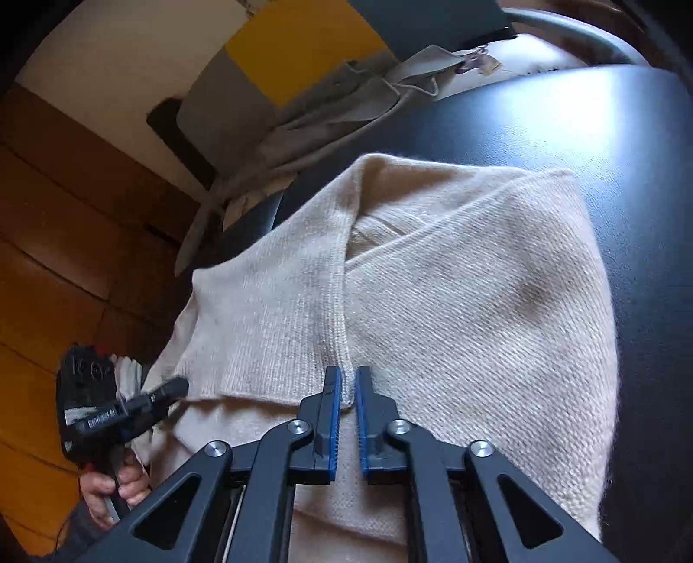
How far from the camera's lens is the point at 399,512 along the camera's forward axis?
0.254 feet

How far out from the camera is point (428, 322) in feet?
0.364

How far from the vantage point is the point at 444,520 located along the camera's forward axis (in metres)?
0.041

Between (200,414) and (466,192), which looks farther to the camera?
(200,414)

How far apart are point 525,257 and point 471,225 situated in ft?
0.110

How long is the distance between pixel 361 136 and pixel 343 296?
0.225 meters

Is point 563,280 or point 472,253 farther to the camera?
point 472,253

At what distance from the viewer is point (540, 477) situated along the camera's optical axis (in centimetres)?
5.6

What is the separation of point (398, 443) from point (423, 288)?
7.1cm

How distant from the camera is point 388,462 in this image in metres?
0.067

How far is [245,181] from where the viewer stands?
68.9cm

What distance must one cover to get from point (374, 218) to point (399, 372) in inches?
3.94

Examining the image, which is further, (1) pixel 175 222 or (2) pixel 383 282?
(1) pixel 175 222

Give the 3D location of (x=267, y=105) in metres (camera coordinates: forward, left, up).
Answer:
(0.648, 0.244, 0.620)

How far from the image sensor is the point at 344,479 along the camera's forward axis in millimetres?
96

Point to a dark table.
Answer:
(585, 126)

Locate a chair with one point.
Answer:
(303, 54)

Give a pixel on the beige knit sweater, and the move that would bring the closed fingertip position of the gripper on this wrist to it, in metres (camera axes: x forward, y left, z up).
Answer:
[455,303], offset (-0.023, -0.045, 0.036)

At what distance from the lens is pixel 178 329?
0.341 meters

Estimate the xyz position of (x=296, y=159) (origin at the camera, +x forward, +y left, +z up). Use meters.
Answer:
(0.569, 0.114, 0.343)
